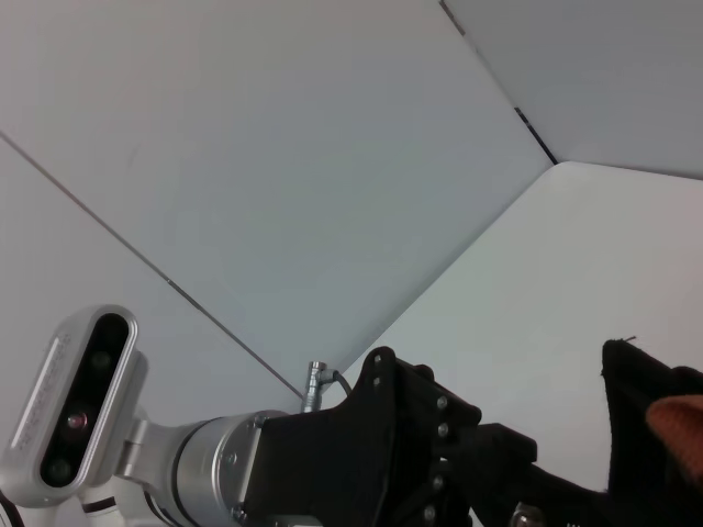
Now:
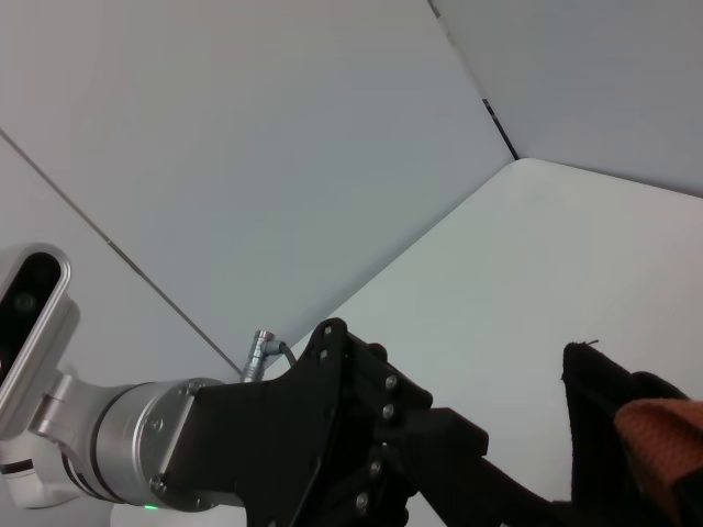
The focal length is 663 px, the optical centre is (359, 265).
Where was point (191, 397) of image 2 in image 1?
[258, 430]
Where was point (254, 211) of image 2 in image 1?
[300, 241]
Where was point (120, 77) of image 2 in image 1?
[165, 129]
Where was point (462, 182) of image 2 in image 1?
[502, 191]
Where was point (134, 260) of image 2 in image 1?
[193, 299]
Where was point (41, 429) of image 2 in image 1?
[126, 473]
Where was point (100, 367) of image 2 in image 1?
[170, 402]
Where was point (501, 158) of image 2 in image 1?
[540, 164]
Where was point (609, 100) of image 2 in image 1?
[639, 100]
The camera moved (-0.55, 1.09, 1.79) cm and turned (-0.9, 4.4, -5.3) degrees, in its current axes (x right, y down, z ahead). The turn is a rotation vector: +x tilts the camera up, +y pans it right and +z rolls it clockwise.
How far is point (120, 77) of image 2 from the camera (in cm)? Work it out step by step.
Match in image 1: (165, 129)
Lens distortion: small
With the camera's turn undone = (165, 129) rotated by (0.9, -4.4, 5.3) degrees = (122, 94)
Shift in y = 94 - 77 = 17 px
Pixels from centre = 94 - 265 = -171 px
Depth = (focal length * move down - pixels from centre * move ahead) / shift = (663 * 1.09 - (-171) * 1.79) / 17 = (722.67 - (-306.09)) / 17 = 1028.76 / 17 = 60.5 cm
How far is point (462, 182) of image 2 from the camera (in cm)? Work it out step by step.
Match in image 1: (502, 191)
Lens distortion: small
With the camera's turn undone = (502, 191) rotated by (0.9, -4.4, 5.3) degrees = (456, 193)
Shift in y = 193 - 182 = 11 px
Pixels from centre = 193 - 265 = -72 px
Depth = (focal length * move down - pixels from centre * move ahead) / shift = (663 * 1.09 - (-72) * 1.79) / 11 = (722.67 - (-128.88)) / 11 = 851.55 / 11 = 77.4 cm
